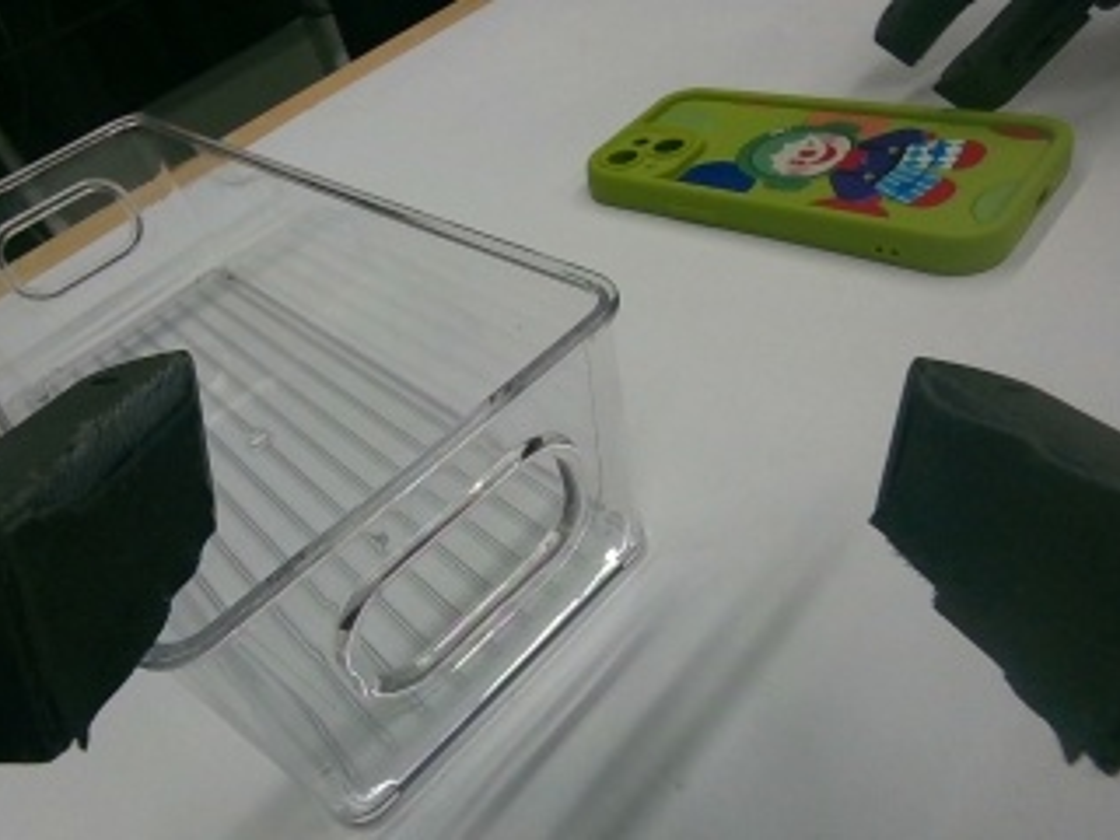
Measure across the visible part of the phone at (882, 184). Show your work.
Physical size ≈ 15.3 cm
Edges: (589, 161), (1046, 198)
Apparent size = √((1046 - 589)² + (198 - 161)²) = 458 px
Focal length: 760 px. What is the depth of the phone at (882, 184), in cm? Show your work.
Distance = focal length · physical size / apparent size = 760 · 15.3 / 458 = 25.4 cm
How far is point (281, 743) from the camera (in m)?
0.128
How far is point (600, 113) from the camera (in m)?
0.360
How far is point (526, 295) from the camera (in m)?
0.160
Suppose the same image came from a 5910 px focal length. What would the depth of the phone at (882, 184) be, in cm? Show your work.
Distance = focal length · physical size / apparent size = 5910 · 15.3 / 458 = 197.4 cm
